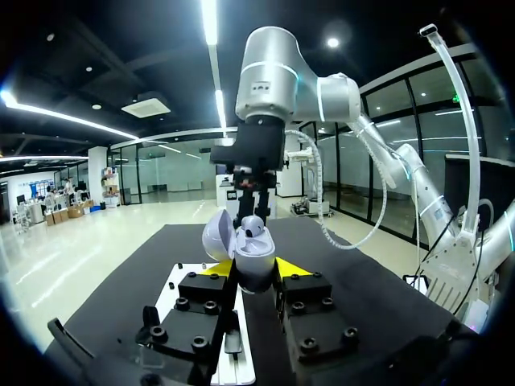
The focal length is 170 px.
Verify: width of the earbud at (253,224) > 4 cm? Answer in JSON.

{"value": false}

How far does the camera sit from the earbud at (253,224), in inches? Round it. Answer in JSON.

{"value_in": 4}

